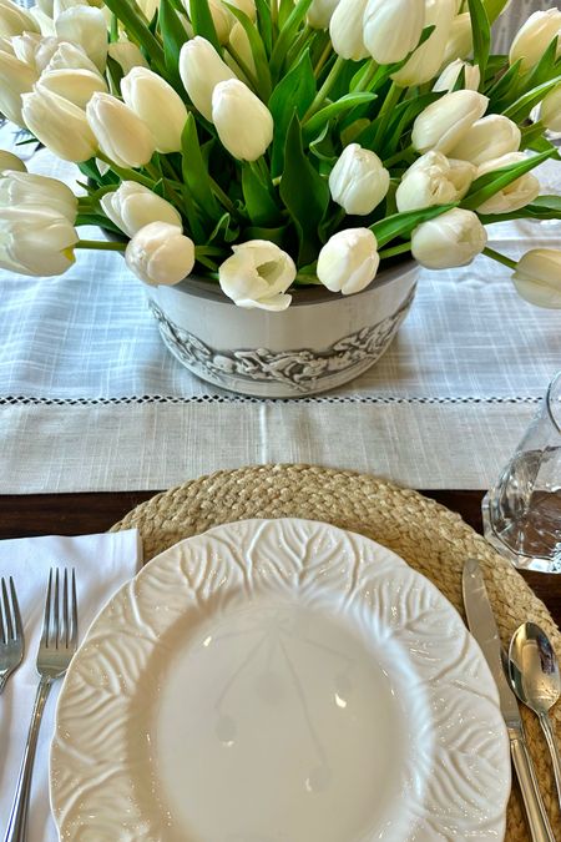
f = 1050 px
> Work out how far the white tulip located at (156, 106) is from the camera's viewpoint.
71.8 centimetres
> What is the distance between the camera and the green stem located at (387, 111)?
79.5 centimetres
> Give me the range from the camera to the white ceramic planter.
87.6 centimetres
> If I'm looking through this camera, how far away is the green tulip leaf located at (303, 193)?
78.0 centimetres
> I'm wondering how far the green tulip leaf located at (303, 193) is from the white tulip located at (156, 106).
12.8 centimetres
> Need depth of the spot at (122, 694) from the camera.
73.3 centimetres
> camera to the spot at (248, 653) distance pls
77.5 centimetres
